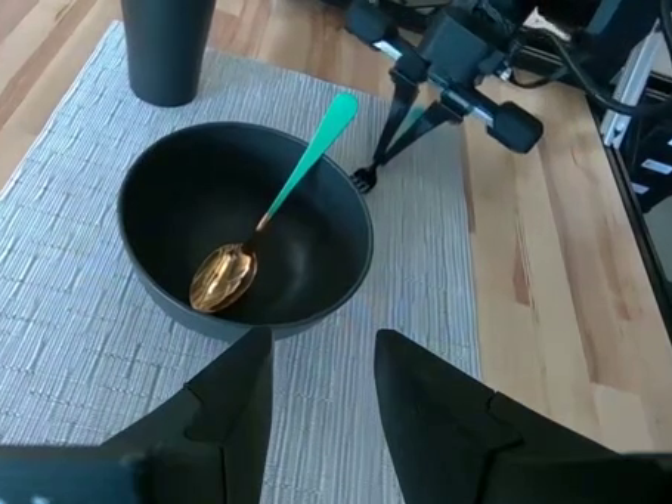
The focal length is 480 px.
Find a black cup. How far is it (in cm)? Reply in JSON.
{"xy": [166, 27], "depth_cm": 35.6}
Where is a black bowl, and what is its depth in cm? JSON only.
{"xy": [206, 178], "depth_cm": 33.7}
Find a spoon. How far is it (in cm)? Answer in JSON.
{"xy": [225, 274], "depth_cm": 31.2}
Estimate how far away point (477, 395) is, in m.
0.074
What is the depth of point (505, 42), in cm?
35.4
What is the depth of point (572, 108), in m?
0.608
